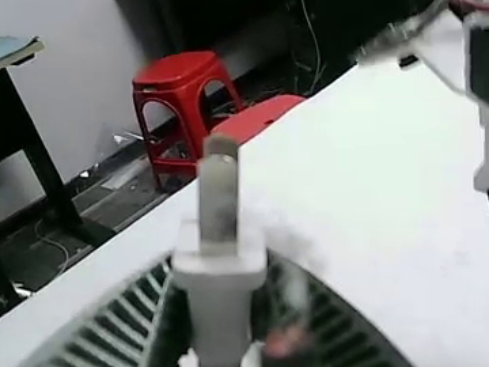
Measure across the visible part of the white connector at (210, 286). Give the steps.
Physical size ~ 1.4 cm
Opposite edges: (176, 279), (250, 295)
Size in pixels = sqrt((250 - 176)**2 + (295 - 279)**2) = 76 px
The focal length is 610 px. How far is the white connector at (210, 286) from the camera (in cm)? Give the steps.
Distance = focal length * physical size / size in pixels = 610 * 1.4 / 76 = 11.2 cm
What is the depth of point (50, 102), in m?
2.180
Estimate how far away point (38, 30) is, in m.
2.113
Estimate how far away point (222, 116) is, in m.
2.276
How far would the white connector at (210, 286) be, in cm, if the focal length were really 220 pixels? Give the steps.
Distance = focal length * physical size / size in pixels = 220 * 1.4 / 76 = 4.1 cm
